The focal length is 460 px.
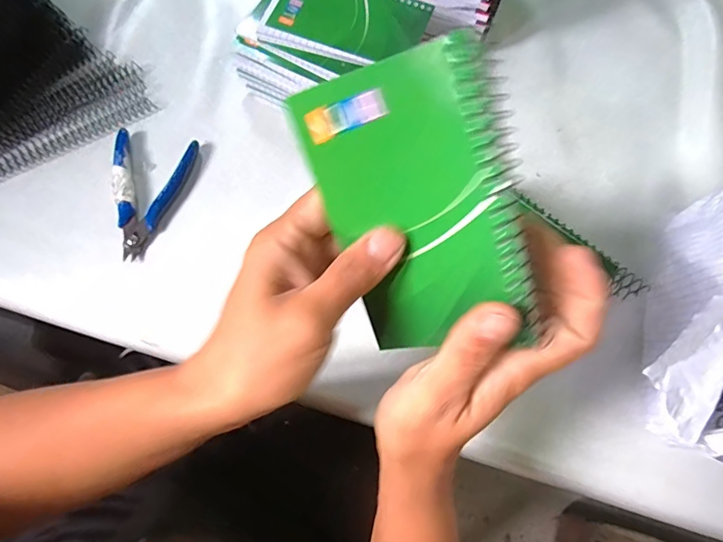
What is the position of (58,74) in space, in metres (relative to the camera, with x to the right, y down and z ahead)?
(-0.283, -0.184, 0.426)

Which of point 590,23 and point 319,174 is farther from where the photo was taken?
point 590,23

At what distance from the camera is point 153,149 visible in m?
0.409

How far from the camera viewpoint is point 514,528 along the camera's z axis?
1.032m

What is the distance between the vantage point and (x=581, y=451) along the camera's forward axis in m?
0.337

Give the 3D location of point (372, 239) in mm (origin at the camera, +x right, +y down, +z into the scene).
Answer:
(5, -14, 202)

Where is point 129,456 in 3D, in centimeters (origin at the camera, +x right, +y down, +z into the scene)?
(-11.4, 9.1, 22.3)

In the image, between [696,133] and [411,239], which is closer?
[411,239]

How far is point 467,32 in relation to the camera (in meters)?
0.444

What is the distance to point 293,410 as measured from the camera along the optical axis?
0.520 metres

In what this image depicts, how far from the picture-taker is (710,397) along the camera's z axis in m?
0.263

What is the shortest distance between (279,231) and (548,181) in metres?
0.313

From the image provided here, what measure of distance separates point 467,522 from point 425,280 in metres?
1.019

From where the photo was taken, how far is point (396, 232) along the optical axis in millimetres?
202

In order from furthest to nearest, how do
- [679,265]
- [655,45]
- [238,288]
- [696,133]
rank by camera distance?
[655,45], [696,133], [679,265], [238,288]

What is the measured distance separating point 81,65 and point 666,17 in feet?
2.035

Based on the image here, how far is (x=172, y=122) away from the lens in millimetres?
422

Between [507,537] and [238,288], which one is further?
[507,537]

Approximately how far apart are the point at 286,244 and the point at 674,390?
0.771 ft

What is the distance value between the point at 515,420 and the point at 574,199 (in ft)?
0.693

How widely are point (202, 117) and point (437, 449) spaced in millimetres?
362

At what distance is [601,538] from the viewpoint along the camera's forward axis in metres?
0.885

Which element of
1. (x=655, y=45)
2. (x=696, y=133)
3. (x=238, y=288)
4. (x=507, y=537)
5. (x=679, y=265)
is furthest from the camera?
(x=507, y=537)
